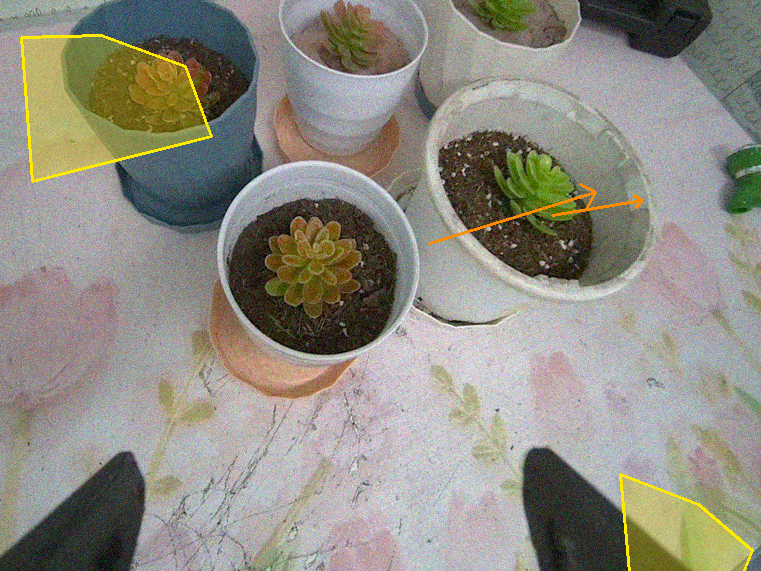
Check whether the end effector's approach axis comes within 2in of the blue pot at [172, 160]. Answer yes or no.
no
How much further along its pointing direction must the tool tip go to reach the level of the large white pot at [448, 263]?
roughly 7in
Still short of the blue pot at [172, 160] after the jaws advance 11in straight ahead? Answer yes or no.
no
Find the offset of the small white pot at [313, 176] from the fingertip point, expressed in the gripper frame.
left by 1in; up by 0in; forward by 9in
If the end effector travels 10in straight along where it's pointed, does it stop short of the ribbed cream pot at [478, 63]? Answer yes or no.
yes
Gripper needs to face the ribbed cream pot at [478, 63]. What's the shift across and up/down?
right by 5in; up by 3in
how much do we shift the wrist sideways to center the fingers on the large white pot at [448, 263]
right by 3in
